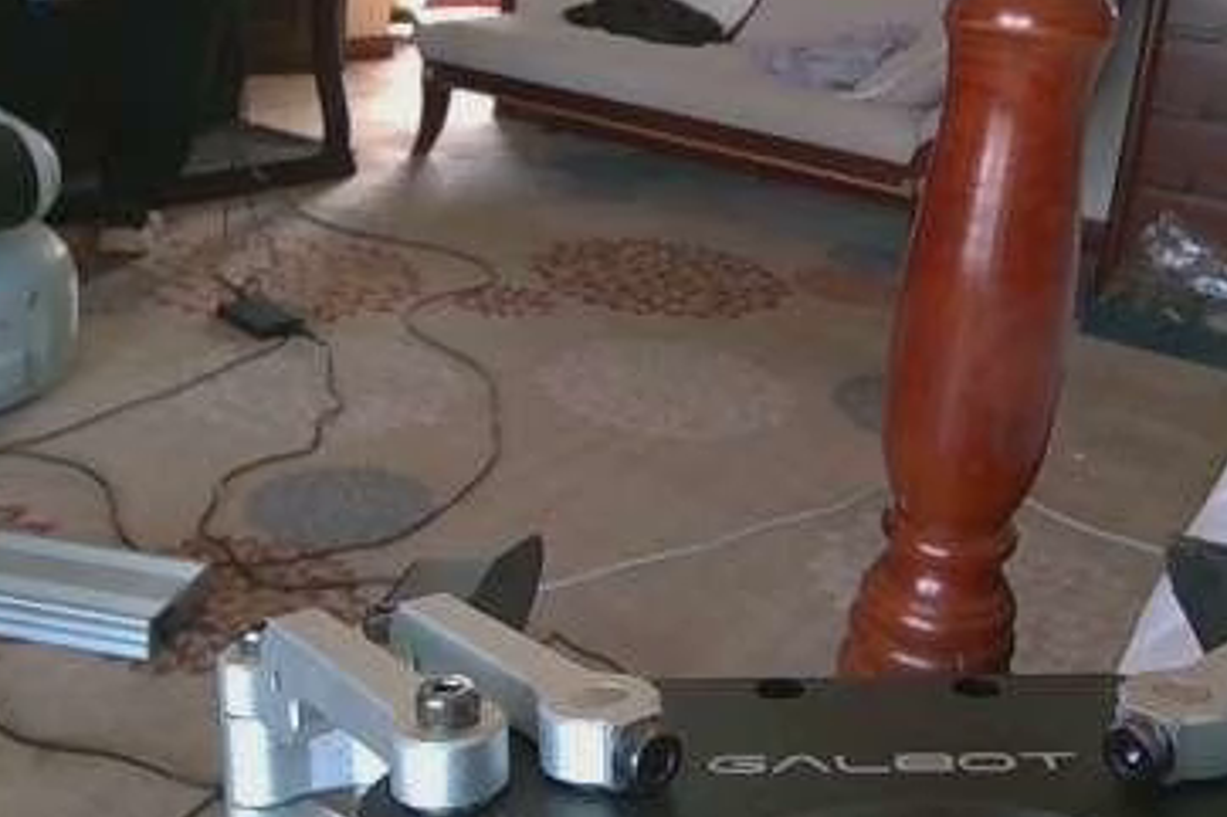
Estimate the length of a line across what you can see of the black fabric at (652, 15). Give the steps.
Actual size ≈ 42.4 cm
Edge pixels: (588, 1), (723, 32)
Size in pixels = √((723 − 588)² + (32 − 1)²) = 139 px
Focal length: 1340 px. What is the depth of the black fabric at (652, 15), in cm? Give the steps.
Depth = focal length × actual size ÷ size in pixels = 1340 × 42.4 ÷ 139 = 408.7 cm
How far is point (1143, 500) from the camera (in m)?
2.151
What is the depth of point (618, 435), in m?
2.114
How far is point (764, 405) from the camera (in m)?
2.321
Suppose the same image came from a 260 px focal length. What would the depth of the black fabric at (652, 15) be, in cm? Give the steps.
Depth = focal length × actual size ÷ size in pixels = 260 × 42.4 ÷ 139 = 79.3 cm
